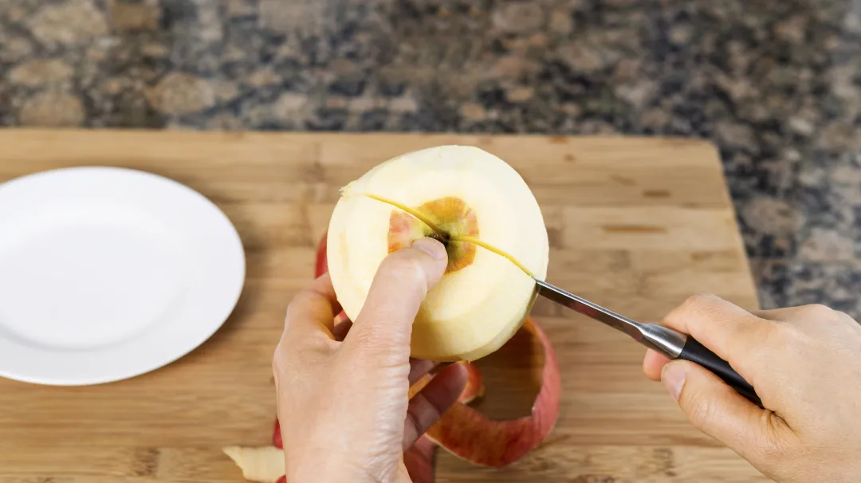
Depth estimate for the paring knife, please.
A: 37.5 centimeters B: 56.0 centimeters C: 83.5 centimeters D: 25.2 centimeters
A
